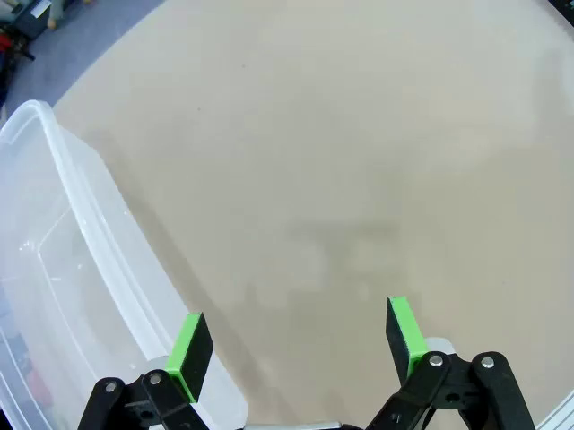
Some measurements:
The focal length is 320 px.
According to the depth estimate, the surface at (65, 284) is 11.0 inches from the camera.
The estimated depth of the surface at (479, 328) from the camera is 8.7 inches.
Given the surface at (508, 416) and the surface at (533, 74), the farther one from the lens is the surface at (533, 74).
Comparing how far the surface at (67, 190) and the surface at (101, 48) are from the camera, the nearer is the surface at (67, 190).
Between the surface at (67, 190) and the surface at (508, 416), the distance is 9.6 inches.
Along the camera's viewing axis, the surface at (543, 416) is 7.9 inches out.
